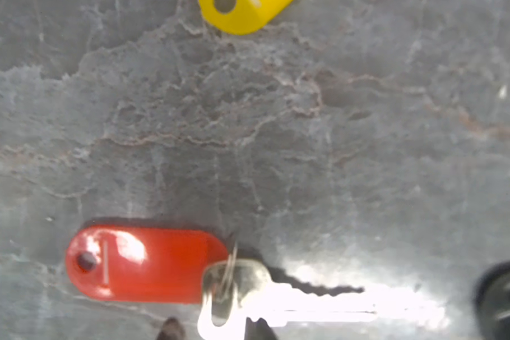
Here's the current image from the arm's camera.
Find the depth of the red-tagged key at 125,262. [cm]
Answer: 11.1 cm
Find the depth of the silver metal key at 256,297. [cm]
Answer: 11.2 cm
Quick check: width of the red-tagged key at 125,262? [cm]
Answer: 2.2 cm
